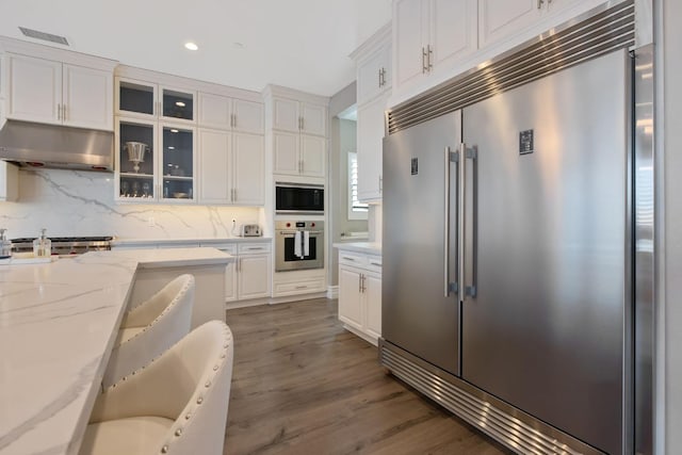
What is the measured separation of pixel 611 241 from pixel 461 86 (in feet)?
3.66

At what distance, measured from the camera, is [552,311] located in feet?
4.56

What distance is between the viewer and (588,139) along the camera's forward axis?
50.1 inches

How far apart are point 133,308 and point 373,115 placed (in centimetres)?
255

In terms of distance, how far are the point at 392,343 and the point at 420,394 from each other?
36 cm

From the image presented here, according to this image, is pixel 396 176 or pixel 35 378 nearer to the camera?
pixel 35 378

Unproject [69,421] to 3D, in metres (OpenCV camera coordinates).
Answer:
(-0.34, 0.24, 0.40)

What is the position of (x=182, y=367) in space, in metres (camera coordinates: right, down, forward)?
(-0.42, 0.37, 0.86)

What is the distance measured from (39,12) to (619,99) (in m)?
4.05

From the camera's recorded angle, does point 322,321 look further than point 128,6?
Yes

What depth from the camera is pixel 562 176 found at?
4.45ft

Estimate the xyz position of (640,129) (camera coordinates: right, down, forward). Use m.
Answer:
(1.09, -0.36, 1.17)

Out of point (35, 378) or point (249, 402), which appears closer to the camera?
point (35, 378)

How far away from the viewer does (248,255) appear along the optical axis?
13.9 ft

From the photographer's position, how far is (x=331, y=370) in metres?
2.47

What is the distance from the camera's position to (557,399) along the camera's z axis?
1.37m

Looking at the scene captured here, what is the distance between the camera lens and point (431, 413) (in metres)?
1.92

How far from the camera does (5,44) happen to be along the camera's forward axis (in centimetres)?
315

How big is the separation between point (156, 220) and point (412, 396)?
372 cm

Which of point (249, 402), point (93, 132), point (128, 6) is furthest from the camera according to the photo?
point (93, 132)

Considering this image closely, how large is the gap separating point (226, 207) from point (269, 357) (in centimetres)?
254

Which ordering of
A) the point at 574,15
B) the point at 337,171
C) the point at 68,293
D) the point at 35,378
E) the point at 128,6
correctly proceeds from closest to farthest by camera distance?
the point at 35,378 < the point at 68,293 < the point at 574,15 < the point at 128,6 < the point at 337,171

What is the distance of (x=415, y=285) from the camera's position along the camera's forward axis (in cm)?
209
